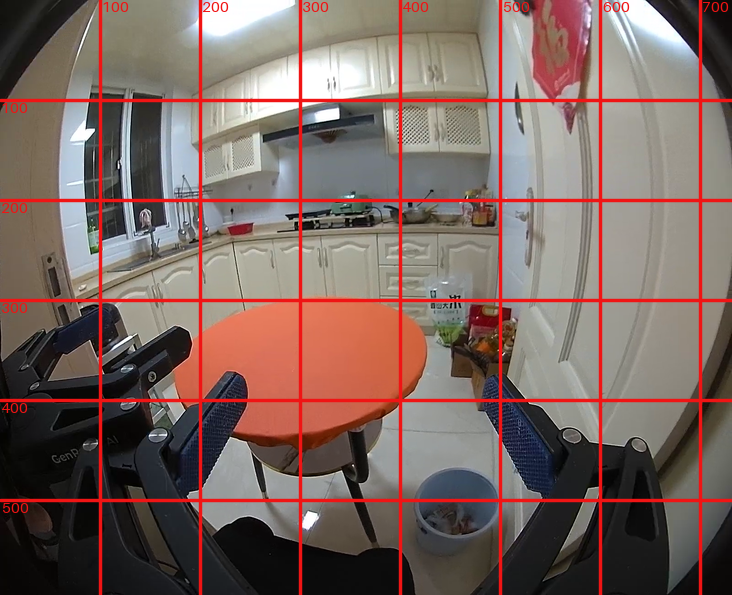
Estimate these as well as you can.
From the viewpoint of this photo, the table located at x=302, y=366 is 47.0 centimetres away.
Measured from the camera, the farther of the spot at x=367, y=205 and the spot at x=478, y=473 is the spot at x=367, y=205.
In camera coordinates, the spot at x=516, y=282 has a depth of 118.4 centimetres.
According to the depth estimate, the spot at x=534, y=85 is 43.7 centimetres from the camera.
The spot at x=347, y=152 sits 198.1 centimetres from the camera.
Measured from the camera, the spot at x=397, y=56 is 137.6 centimetres away.
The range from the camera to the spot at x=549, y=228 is 53.5 centimetres.
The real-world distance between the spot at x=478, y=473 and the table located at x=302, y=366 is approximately 55.8 centimetres.
